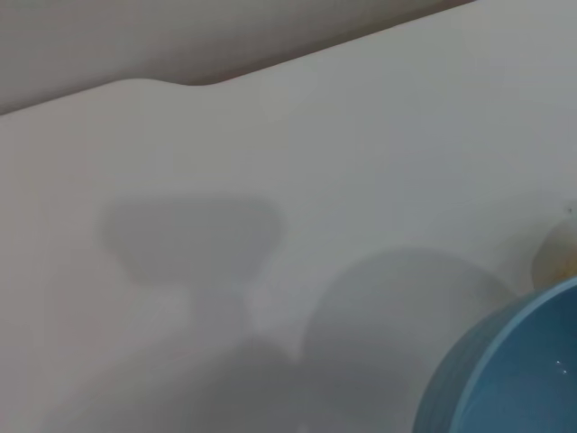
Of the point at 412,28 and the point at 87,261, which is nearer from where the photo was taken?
the point at 87,261

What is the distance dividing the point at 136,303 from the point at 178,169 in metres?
0.091

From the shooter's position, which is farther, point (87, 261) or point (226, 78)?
point (226, 78)

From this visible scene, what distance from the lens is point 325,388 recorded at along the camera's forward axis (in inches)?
12.14

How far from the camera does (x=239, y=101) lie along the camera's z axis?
0.381 meters

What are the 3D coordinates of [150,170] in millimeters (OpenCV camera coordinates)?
(-85, -31, 353)

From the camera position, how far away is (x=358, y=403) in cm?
30.7

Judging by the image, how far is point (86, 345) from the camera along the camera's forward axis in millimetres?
306

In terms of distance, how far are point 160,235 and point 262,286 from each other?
70mm

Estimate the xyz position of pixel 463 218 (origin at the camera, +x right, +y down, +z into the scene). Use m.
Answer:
(0.118, 0.000, 0.359)

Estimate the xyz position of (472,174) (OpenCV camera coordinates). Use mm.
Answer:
(129, -30, 374)

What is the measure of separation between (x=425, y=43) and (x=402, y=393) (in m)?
0.257

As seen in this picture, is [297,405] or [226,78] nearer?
[297,405]

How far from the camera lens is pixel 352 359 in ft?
1.037

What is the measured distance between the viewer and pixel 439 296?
336 mm

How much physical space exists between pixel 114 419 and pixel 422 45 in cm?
33.0

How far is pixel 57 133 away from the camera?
357 mm

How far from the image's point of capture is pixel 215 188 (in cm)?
35.2

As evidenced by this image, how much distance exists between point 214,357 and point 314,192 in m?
0.122

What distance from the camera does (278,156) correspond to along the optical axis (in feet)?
1.199

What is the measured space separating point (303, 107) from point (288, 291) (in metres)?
0.134
